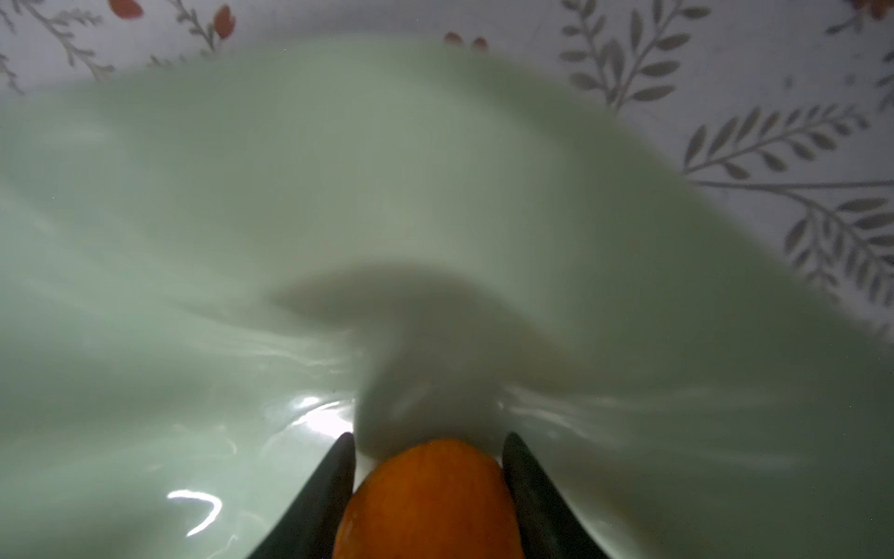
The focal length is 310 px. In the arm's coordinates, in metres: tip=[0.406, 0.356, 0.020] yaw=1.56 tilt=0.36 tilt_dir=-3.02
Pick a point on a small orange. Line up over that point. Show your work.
Small orange: at (430, 507)
Going straight down, the gripper lands at: (428, 452)
Gap right in the picture: about 0.001 m
Gap up in the picture: about -0.002 m
Picture right, in the arm's axes = (cos(yaw), sin(yaw)) = (cos(1.56), sin(1.56)) = (0.011, 1.000)
Picture up, in the arm's axes = (-sin(yaw), cos(yaw)) = (-1.000, 0.011)
Move = gap right * picture right + gap up * picture up = 0.001 * (0.011, 1.000) + (-0.002) * (-1.000, 0.011) = (0.002, 0.001) m
Target = tip + move = (0.406, 0.356) + (0.002, 0.001) = (0.408, 0.357) m
Distance to move = sqrt(0.002^2 + 0.001^2) = 0.002 m
Lined up to begin with (within 0.02 m)? 0.002 < 0.02, so yes
